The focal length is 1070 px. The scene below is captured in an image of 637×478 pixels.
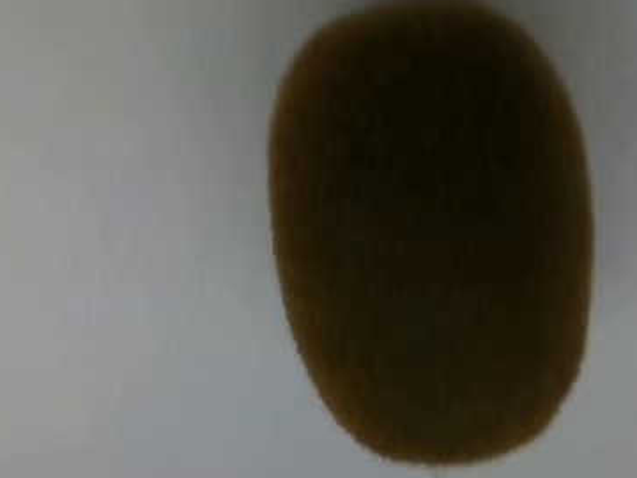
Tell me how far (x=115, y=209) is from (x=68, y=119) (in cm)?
2.0

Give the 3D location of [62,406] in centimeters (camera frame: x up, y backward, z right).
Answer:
(-3.7, -24.0, -5.5)

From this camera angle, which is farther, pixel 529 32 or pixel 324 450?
pixel 324 450

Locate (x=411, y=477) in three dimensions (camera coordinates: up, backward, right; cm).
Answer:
(-5.3, -23.9, 2.1)

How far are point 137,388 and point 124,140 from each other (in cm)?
5.6

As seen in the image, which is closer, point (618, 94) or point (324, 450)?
point (618, 94)

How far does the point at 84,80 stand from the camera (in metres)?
0.212

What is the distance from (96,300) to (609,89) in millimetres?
113

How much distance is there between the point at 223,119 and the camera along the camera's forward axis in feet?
0.696

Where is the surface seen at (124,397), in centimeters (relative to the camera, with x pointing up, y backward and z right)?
(-3.4, -23.8, -4.2)

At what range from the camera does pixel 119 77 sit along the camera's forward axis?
0.211m

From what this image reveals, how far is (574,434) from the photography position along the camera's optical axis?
23.0 centimetres

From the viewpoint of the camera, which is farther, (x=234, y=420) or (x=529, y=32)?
(x=234, y=420)

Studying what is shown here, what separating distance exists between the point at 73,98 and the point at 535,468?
125 mm

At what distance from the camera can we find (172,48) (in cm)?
20.8

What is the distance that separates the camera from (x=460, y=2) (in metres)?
0.193

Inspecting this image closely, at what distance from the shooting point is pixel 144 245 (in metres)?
0.223

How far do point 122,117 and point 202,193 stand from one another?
2.1cm

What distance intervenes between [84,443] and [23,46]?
8.7 centimetres

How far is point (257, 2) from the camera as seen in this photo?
0.203 metres

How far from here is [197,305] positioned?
8.95 inches
